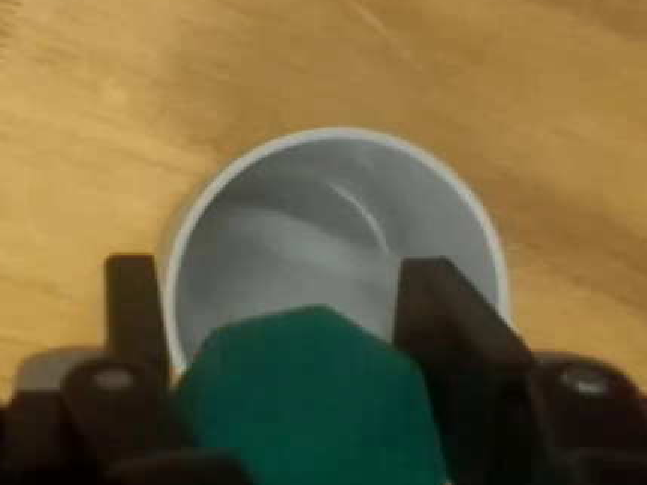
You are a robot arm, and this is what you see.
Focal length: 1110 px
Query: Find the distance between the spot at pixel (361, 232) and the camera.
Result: approx. 13.3 inches
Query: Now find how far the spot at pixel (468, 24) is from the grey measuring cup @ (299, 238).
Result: approx. 3.3 inches
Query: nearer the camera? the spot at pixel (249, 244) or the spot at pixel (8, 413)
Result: the spot at pixel (8, 413)
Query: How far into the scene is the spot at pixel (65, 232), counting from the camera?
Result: approx. 12.6 inches
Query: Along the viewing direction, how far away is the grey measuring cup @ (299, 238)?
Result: approx. 13.1 inches
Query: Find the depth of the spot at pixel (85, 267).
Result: approx. 12.7 inches
